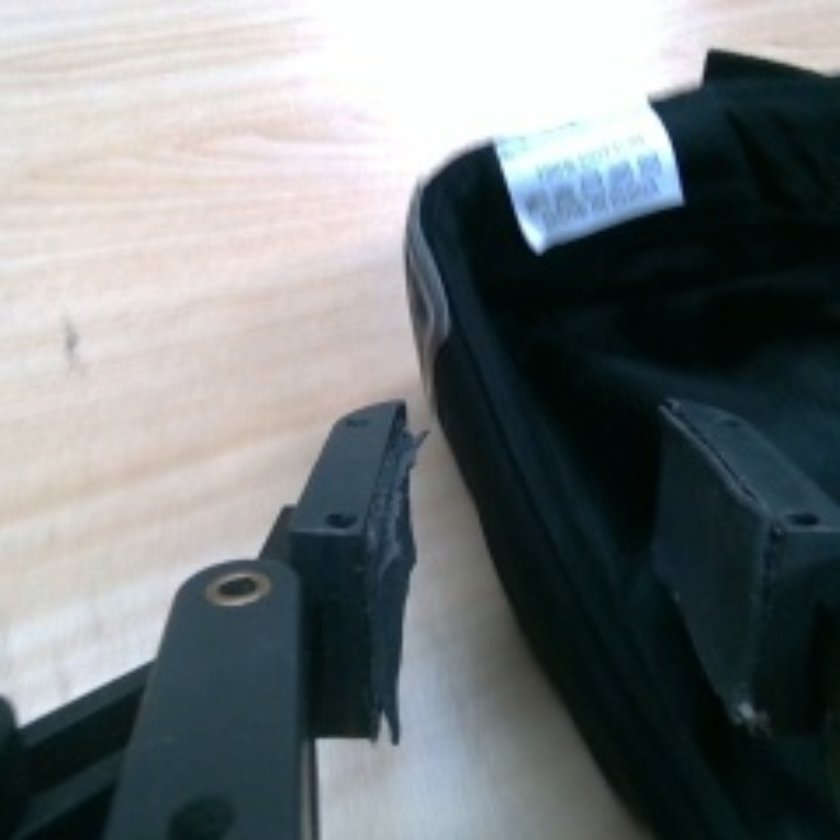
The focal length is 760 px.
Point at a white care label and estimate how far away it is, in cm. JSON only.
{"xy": [593, 169], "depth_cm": 13.1}
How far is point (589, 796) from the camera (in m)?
0.135
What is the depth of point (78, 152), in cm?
21.5
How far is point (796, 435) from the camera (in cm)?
16.4
